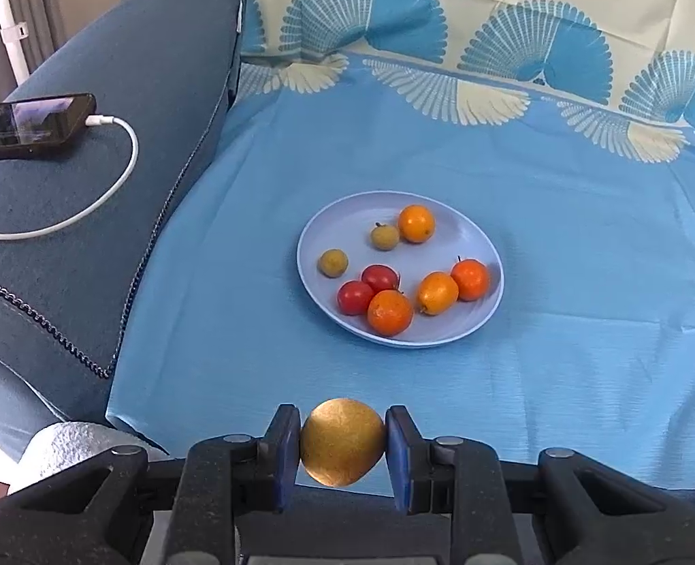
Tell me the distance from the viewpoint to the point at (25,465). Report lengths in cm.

27.1 centimetres

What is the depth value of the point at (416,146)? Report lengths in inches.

24.8 inches

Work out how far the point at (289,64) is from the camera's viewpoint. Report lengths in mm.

732 millimetres

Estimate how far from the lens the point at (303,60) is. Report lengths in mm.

735 millimetres

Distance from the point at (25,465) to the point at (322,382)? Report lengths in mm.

237 millimetres

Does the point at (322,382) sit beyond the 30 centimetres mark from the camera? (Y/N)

Y

